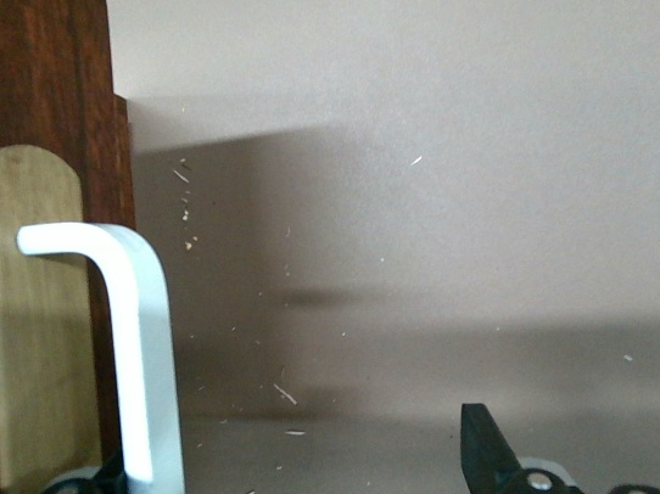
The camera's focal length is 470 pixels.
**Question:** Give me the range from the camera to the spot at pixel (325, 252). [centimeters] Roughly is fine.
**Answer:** About 26 centimeters.

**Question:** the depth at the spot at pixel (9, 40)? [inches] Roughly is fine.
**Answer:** 6 inches from the camera.

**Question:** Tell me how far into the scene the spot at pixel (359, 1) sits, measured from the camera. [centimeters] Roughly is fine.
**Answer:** Looks like 25 centimeters.

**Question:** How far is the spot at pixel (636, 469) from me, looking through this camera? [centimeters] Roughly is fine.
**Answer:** About 22 centimeters.

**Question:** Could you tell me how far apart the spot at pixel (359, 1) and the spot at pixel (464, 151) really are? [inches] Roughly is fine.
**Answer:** I get 4 inches.

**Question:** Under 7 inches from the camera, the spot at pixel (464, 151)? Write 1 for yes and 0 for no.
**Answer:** 0

